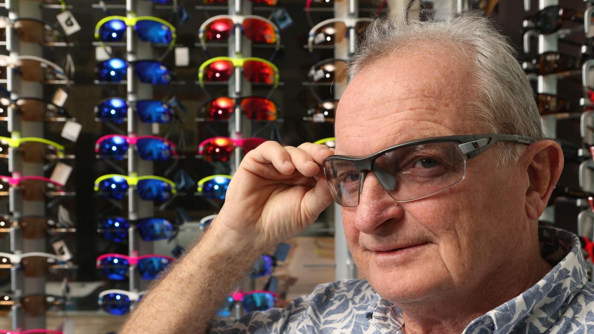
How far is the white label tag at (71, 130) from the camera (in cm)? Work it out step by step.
Endpoints: (75, 120), (66, 139)
Real span ≈ 10.8 cm
Span in pixels = √((75 - 66)² + (139 - 120)²) = 21 px
Focal length ≈ 480 px
Distance from the camera = focal length × real span / span in pixels = 480 × 10.8 / 21 = 246.9 cm
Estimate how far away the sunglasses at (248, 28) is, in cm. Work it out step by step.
Endpoints: (199, 31), (279, 31)
Real span ≈ 38.6 cm
Span in pixels = 279 - 199 = 80 px
Distance from the camera = focal length × real span / span in pixels = 480 × 38.6 / 80 = 231.6 cm
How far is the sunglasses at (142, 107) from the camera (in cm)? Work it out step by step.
Endpoints: (95, 109), (171, 111)
Real span ≈ 37.7 cm
Span in pixels = √((171 - 95)² + (111 - 109)²) = 76 px
Distance from the camera = focal length × real span / span in pixels = 480 × 37.7 / 76 = 238.1 cm
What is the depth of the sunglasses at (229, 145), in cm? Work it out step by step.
Endpoints: (199, 144), (261, 143)
Real span ≈ 30.0 cm
Span in pixels = √((261 - 199)² + (144 - 143)²) = 62 px
Distance from the camera = focal length × real span / span in pixels = 480 × 30.0 / 62 = 232.3 cm
